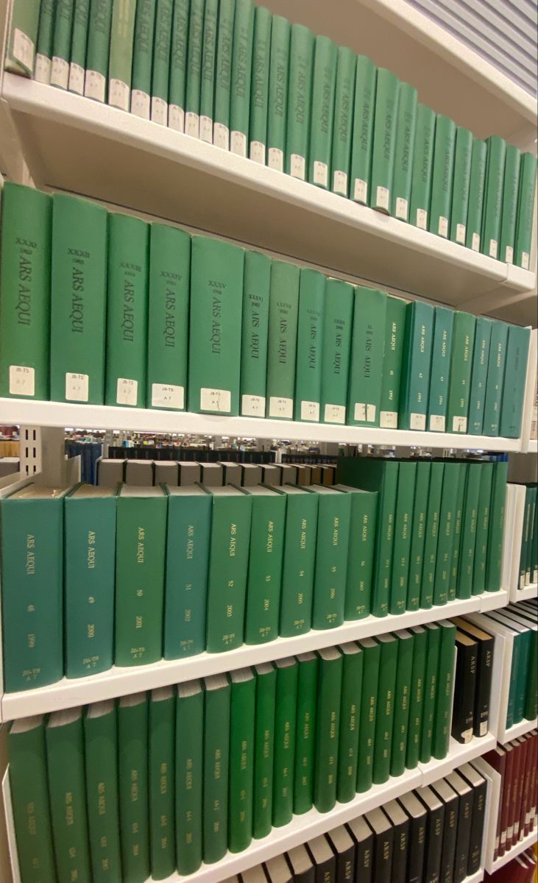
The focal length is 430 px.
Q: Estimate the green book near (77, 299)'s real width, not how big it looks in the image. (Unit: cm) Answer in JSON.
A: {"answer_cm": 7.1}
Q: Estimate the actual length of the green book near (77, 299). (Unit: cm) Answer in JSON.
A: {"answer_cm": 25.9}
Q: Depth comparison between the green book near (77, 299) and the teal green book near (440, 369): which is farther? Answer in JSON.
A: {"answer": "teal green book"}
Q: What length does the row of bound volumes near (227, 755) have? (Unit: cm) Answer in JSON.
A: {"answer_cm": 71.9}
